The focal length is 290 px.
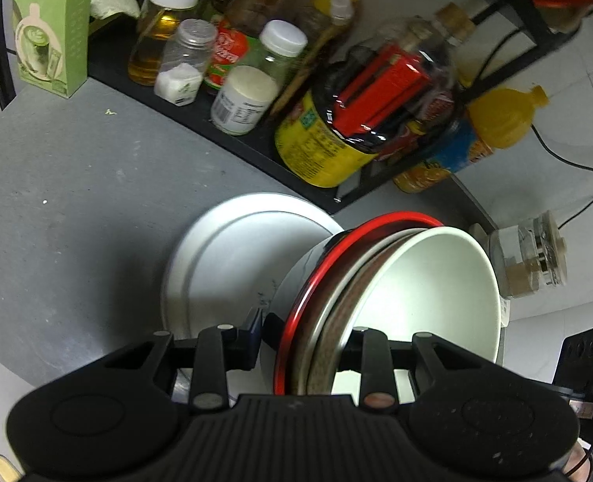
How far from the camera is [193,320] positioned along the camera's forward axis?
210mm

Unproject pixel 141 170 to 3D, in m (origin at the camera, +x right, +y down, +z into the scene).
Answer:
(-0.148, -0.068, 0.248)

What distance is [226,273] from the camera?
0.807 feet

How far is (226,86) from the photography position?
0.841ft

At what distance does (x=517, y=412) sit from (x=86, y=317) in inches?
10.40

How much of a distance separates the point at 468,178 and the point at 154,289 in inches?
21.70

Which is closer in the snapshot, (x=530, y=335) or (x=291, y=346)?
(x=291, y=346)

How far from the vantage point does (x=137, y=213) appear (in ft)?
0.776

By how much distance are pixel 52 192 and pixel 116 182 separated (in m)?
0.067

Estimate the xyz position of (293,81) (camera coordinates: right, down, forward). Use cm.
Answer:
(-0.3, -16.3, 27.0)

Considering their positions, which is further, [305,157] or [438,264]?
[305,157]

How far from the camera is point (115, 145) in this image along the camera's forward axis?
239mm

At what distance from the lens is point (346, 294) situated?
115 mm

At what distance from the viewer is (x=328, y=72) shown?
244 mm

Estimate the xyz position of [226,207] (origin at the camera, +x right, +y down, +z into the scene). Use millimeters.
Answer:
(-61, -29, 250)

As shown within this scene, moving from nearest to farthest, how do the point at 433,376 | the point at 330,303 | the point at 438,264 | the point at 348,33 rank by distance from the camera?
the point at 433,376, the point at 330,303, the point at 438,264, the point at 348,33

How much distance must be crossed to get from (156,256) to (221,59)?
0.684 feet

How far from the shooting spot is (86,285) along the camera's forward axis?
7.69 inches

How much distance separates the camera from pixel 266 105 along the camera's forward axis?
10.74 inches

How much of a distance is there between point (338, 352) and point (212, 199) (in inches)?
8.68

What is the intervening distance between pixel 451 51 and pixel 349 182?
9.24 inches

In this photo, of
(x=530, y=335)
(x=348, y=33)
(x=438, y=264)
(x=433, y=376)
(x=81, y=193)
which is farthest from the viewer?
(x=530, y=335)

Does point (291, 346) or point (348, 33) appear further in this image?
point (348, 33)
